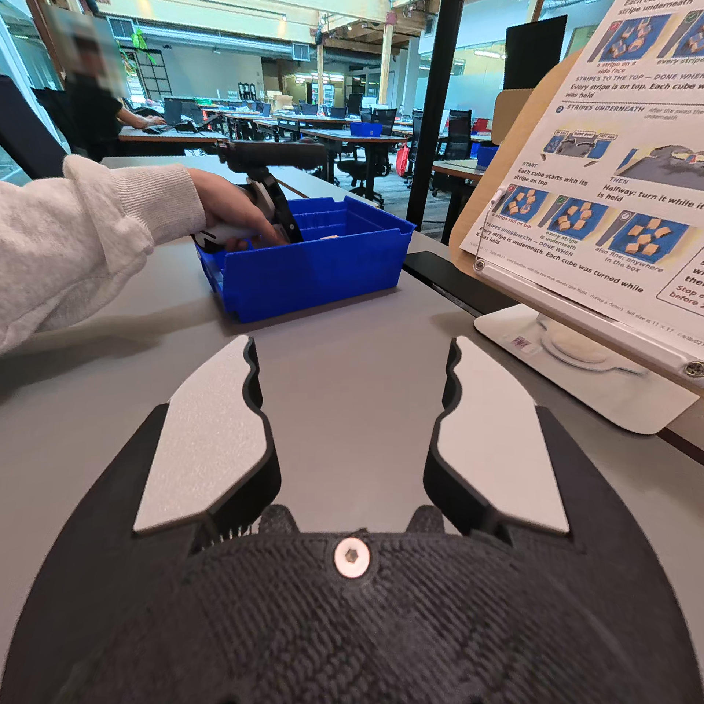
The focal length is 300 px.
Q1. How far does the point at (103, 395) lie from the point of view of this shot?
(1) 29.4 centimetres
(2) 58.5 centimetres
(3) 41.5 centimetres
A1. (1)

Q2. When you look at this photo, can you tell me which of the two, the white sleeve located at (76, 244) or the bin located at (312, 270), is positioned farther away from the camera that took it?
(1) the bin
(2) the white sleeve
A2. (1)

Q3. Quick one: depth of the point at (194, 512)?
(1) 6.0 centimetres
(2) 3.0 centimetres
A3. (1)

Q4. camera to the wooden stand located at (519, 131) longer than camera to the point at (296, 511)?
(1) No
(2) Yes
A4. (2)

